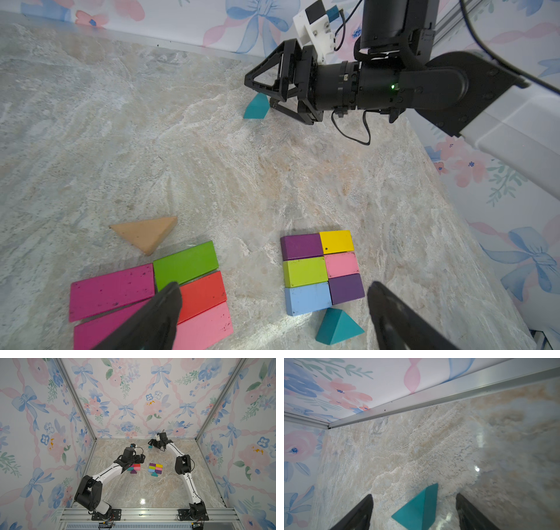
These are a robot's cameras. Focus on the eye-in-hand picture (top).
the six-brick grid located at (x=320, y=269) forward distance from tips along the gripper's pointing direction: 12.5 cm
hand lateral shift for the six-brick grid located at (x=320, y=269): right: 6.2 cm
